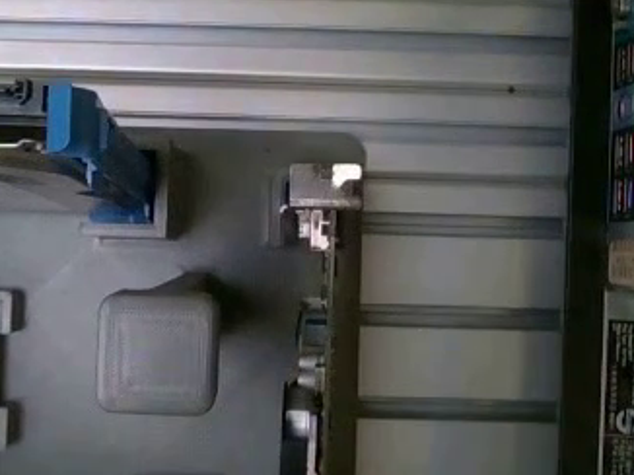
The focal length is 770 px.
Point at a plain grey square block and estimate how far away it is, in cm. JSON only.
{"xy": [158, 331], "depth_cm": 18.1}
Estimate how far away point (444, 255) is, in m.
0.33
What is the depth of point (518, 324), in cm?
32.5
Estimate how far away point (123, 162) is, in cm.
22.3
